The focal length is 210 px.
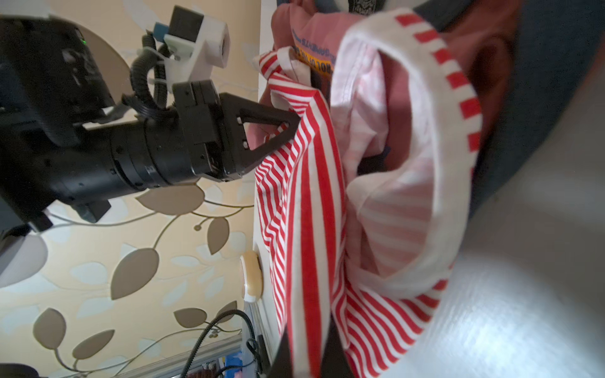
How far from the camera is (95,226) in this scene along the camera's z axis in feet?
1.549

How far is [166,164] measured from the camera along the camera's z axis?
18.7cm

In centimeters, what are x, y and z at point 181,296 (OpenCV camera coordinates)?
(-36.8, 30.6, 62.8)

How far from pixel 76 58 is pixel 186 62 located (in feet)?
0.244

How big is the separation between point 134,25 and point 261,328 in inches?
25.53

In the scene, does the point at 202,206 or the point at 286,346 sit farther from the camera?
the point at 202,206

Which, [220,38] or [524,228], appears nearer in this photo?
[524,228]

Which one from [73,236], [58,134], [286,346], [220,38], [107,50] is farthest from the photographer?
[73,236]

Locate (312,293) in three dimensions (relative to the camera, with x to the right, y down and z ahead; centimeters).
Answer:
(0.2, 3.2, 6.8)

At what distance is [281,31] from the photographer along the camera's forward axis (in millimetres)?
218

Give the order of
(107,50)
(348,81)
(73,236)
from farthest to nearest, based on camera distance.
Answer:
(73,236), (107,50), (348,81)

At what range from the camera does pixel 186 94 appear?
17.7 centimetres

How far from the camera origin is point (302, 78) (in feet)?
0.643

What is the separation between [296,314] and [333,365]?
1.6 cm

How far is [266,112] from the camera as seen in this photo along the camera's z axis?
0.673 feet

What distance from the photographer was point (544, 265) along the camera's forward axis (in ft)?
0.243

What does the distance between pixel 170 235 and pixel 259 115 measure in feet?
1.642

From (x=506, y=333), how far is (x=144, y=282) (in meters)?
0.725

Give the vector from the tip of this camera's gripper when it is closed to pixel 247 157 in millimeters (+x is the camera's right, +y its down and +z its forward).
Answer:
(-54, -76, 101)

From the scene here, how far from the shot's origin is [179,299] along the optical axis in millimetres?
626

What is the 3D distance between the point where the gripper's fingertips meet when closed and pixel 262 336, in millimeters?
498

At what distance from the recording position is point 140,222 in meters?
0.510

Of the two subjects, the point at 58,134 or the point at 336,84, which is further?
the point at 58,134

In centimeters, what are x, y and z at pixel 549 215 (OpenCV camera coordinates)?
(8.3, 0.9, 7.2)

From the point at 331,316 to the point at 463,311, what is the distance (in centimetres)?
7.1

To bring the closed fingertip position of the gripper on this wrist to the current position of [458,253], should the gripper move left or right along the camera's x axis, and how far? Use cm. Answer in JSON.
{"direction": "right", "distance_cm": 7.1}

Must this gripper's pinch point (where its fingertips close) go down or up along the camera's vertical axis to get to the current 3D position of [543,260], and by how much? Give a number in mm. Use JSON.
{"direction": "up", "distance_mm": 26}
